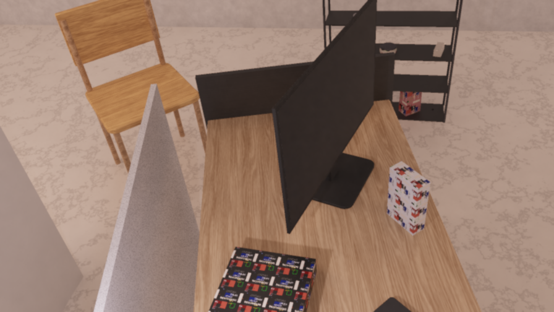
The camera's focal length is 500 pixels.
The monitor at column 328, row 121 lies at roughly 4.2 ft from the camera.
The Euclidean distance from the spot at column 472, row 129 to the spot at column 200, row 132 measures 4.6 ft.
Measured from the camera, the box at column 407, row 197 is 4.1 ft away.
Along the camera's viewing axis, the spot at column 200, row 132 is 7.9 ft out.
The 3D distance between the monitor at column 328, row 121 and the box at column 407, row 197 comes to 0.9 ft.
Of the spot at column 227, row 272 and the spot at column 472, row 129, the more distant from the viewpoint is the spot at column 472, row 129.
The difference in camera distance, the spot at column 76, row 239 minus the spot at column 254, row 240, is 3.1 ft.
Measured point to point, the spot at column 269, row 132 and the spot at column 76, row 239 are 3.8 ft apart.
